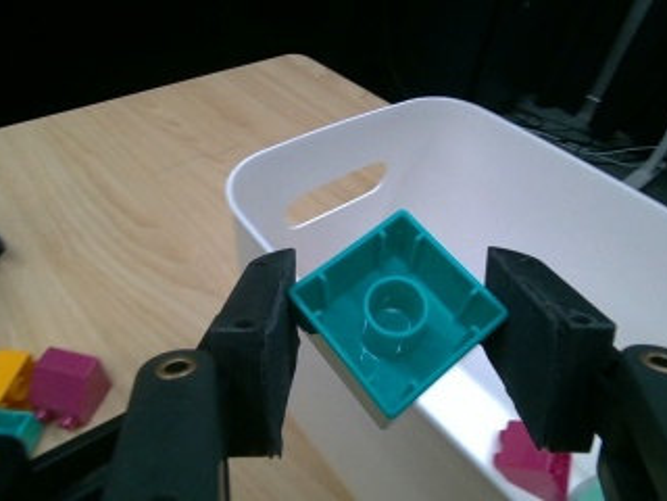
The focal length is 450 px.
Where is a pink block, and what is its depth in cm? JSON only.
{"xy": [69, 387], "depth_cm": 25.2}
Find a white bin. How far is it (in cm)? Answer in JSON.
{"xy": [499, 193], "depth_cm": 29.7}
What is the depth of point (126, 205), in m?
0.398
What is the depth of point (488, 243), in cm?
31.7
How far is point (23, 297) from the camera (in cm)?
32.0
